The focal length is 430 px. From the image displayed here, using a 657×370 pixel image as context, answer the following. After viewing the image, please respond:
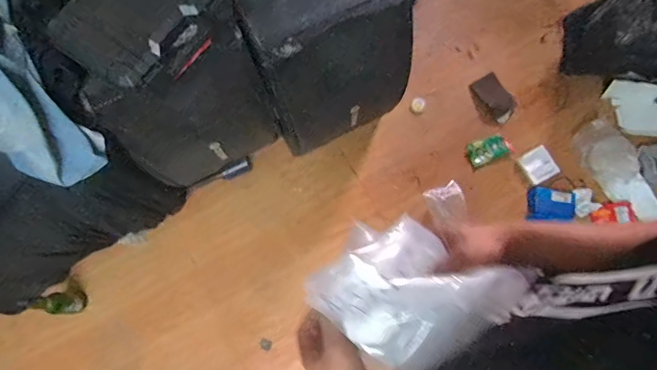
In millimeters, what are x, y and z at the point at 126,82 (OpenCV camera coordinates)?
(-353, -179, 755)

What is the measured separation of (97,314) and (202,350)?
0.35 m

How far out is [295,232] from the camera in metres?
1.41

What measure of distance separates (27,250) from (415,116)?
1208 millimetres

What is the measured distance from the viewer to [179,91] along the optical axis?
100.2cm

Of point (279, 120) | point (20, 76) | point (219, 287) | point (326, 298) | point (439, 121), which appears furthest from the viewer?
point (439, 121)

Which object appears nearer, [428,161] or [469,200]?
[469,200]

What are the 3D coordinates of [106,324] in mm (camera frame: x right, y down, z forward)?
(-666, 417, 1296)

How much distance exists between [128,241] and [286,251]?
0.50 meters

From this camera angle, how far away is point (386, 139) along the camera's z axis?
1.48 metres

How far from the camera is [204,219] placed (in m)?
1.38

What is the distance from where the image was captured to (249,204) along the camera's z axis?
4.580 feet

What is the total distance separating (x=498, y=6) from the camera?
165.6 cm

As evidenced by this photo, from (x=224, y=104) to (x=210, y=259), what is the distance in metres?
0.52

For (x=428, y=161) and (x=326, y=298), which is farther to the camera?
(x=428, y=161)

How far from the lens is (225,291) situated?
1.32 meters

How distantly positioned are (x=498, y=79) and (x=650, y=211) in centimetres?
60.2

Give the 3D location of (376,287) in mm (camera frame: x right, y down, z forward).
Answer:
(44, 94, 395)

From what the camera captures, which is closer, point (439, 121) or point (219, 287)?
point (219, 287)

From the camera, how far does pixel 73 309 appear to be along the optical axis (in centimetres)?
125.3

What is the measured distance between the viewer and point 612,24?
129.2 centimetres

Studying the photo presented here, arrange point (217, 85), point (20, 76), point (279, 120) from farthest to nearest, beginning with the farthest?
1. point (279, 120)
2. point (217, 85)
3. point (20, 76)

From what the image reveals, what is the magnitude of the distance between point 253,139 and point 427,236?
2.787 feet
